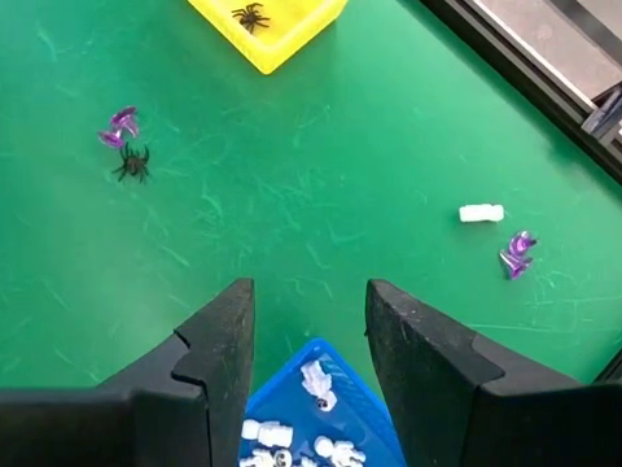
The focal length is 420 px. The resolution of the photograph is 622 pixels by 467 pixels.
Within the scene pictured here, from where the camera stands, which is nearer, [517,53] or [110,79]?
[110,79]

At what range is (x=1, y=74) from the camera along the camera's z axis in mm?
326

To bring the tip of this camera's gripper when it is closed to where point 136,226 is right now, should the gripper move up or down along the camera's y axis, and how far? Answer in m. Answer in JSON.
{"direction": "up", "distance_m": 0.023}

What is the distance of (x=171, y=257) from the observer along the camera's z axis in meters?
0.313

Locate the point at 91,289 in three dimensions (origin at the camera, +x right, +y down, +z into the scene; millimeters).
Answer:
(-163, 42, 301)

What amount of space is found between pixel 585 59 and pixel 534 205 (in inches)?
54.29

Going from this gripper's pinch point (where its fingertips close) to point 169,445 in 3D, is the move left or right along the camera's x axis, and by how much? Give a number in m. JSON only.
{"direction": "left", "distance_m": 0.018}

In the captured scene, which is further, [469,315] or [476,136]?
[476,136]

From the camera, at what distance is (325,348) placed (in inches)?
10.10

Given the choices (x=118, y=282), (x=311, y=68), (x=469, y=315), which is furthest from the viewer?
(x=311, y=68)

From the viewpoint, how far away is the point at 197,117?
33.7 cm

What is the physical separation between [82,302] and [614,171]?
1.426 feet

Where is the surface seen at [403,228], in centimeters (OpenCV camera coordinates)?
(7.2, -0.4, 33.8)

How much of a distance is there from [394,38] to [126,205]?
267 millimetres

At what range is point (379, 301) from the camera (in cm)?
9.5

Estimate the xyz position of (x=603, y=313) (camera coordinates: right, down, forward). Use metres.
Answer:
(0.226, 0.062, 0.342)

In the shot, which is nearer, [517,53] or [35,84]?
[35,84]

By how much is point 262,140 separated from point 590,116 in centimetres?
26.4

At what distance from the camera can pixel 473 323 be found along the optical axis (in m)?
0.330

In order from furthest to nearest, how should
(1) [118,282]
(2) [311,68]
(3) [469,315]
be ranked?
1. (2) [311,68]
2. (3) [469,315]
3. (1) [118,282]

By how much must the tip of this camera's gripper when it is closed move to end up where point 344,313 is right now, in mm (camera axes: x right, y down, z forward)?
(22, 42, 210)

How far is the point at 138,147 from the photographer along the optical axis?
1.071 ft

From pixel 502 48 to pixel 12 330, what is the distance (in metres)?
0.446

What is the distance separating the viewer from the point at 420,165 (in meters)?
0.350

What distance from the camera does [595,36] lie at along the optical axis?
56.59 inches

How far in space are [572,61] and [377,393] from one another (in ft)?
4.947

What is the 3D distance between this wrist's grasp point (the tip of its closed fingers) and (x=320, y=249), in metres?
0.218
